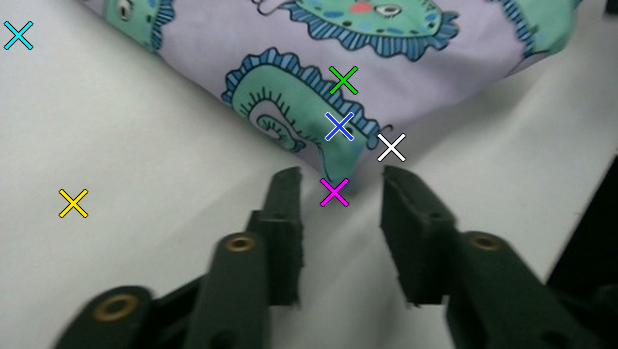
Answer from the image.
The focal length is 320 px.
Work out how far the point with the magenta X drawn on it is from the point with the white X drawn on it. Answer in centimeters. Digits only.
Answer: 3.4
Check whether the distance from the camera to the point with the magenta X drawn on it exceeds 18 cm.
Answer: No
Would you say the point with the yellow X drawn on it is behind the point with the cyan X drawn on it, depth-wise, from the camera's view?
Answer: No
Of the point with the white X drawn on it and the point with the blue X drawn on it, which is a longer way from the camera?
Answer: point with the white X drawn on it
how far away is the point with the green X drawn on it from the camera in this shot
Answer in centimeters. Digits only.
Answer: 10.8
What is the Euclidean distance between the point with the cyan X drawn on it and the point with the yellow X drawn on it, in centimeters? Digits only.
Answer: 9.1
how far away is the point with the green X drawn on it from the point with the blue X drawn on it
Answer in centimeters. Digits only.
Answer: 1.6
